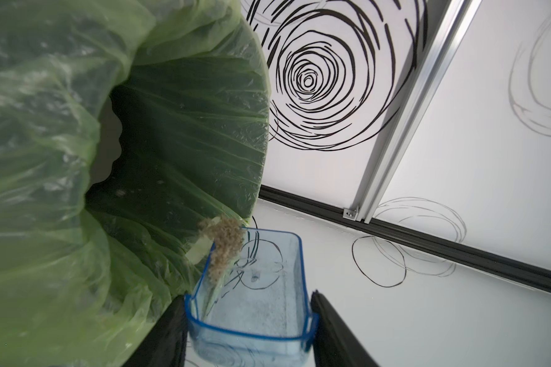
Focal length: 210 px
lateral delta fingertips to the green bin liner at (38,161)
6.2 centimetres to the left
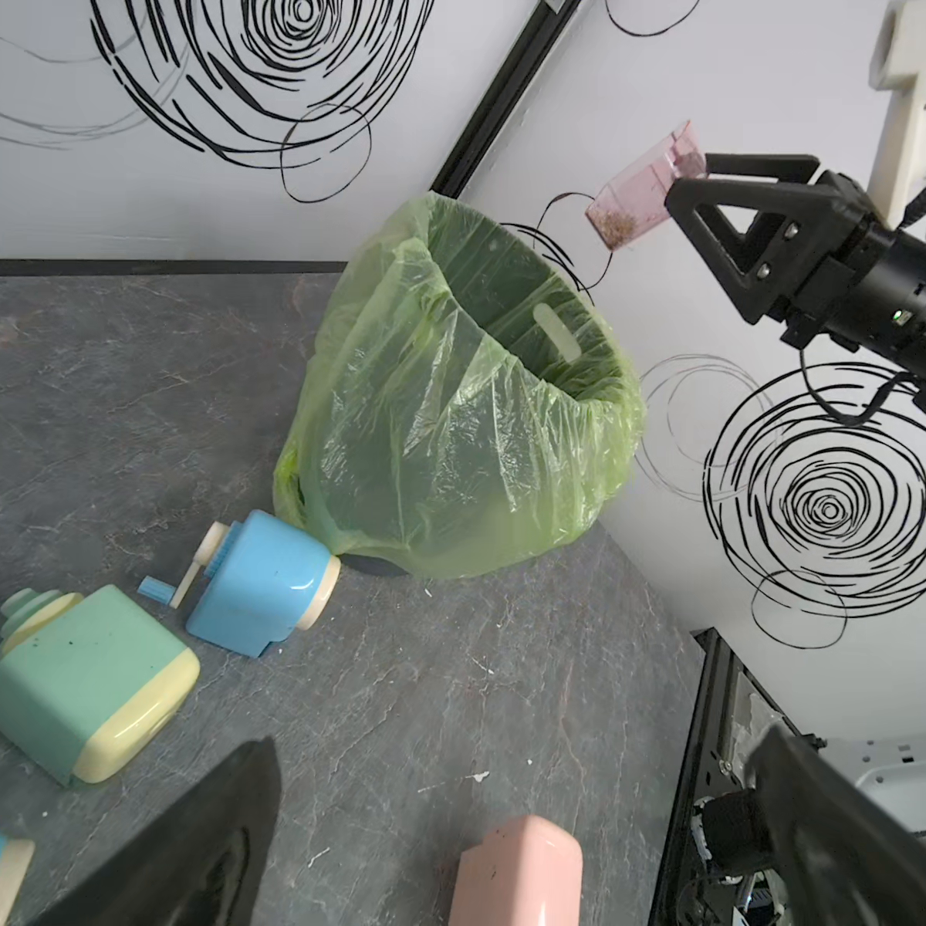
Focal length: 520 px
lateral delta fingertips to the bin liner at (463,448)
3.0 centimetres to the left
